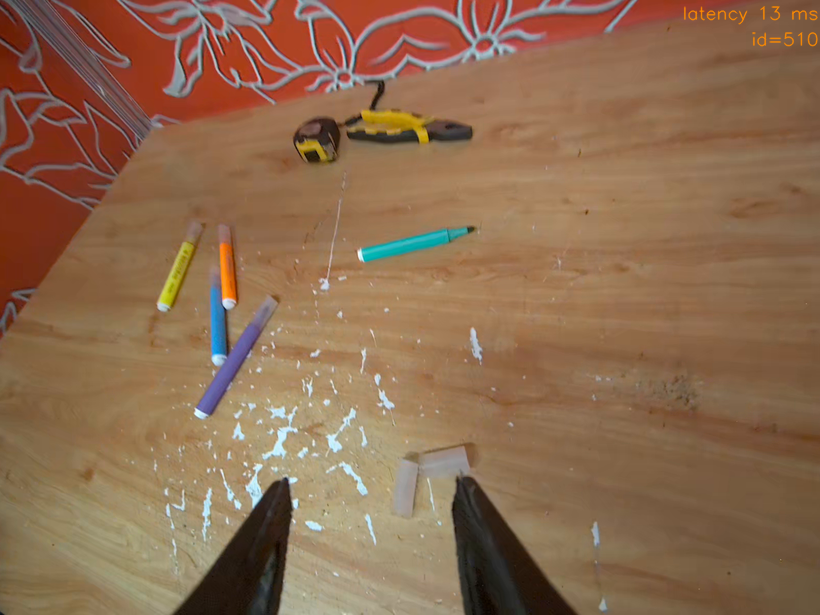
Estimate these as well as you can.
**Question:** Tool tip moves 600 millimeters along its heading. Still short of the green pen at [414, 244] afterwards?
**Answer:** No

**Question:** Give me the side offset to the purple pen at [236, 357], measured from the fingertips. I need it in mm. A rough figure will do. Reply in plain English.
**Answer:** With respect to the gripper tips, the lateral displacement of the purple pen at [236, 357] is 141 millimeters left.

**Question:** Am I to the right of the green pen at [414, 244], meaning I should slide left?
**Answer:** No

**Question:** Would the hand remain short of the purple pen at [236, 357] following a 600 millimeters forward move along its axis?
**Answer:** No

